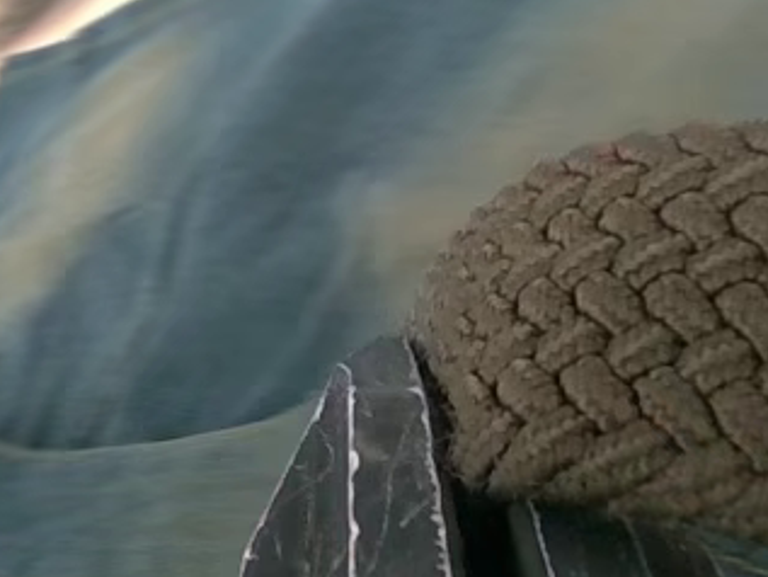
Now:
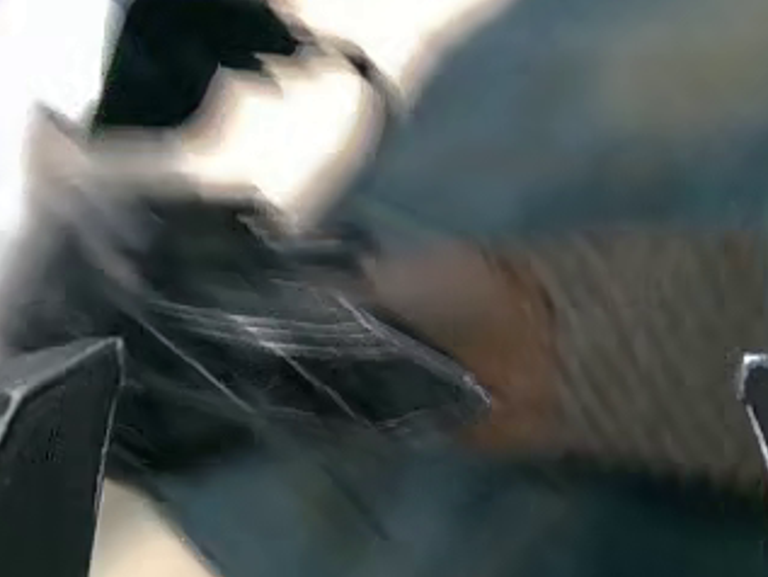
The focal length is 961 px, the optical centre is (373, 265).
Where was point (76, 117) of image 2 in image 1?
out of view
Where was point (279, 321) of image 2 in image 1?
out of view
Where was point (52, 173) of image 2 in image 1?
out of view
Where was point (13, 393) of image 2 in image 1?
on the gripper
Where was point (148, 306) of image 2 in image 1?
out of view
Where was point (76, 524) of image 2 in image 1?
on the gripper
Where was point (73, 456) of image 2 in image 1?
on the gripper
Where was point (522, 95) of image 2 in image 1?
out of view
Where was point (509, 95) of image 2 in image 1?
out of view
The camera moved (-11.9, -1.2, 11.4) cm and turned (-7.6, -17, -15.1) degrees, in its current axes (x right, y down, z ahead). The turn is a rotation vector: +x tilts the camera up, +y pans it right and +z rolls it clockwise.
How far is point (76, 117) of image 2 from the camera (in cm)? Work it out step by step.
Same point in image 1: out of view, so can't triangulate
Depth by eye ≈ 19.2 cm
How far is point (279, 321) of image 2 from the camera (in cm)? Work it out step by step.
Same point in image 1: out of view, so can't triangulate
Depth by eye ≈ 16.2 cm
